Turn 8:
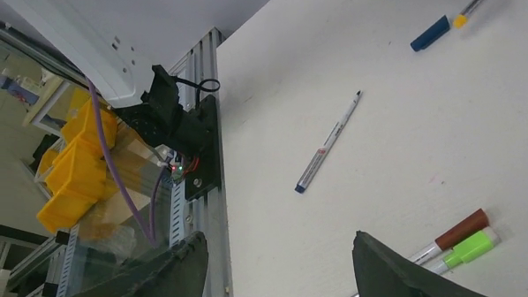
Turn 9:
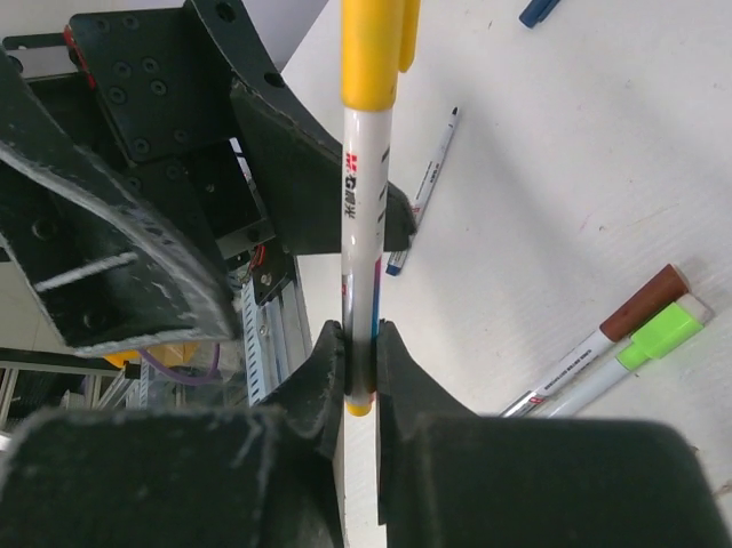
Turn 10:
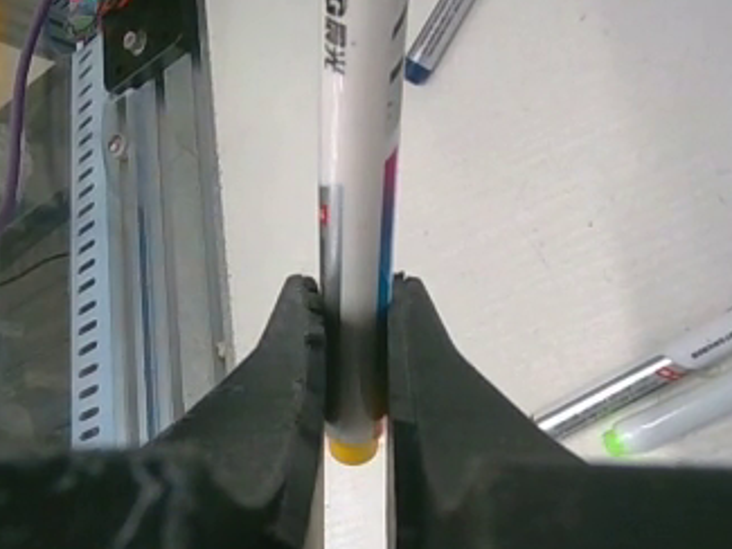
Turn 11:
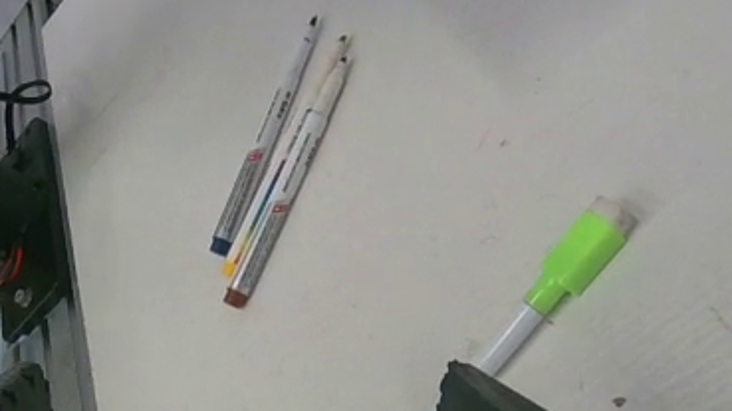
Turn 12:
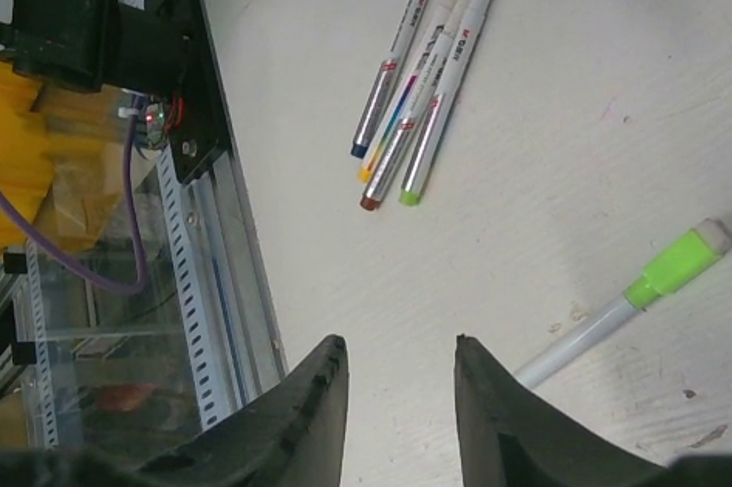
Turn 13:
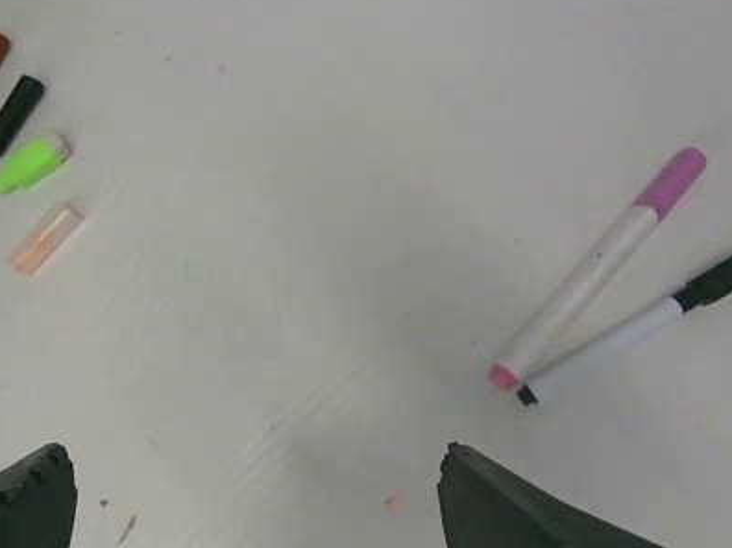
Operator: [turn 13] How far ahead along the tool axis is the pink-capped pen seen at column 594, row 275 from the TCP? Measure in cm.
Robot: About 13.8 cm.
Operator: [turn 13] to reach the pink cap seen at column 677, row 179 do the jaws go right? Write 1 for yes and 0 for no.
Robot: 1
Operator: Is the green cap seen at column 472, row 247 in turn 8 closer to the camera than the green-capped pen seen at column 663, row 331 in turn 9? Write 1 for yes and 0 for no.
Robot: 0
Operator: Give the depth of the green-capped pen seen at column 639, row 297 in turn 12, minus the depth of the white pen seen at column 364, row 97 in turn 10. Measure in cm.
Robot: 12.5 cm.
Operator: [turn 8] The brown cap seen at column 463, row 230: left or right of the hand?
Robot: Right.
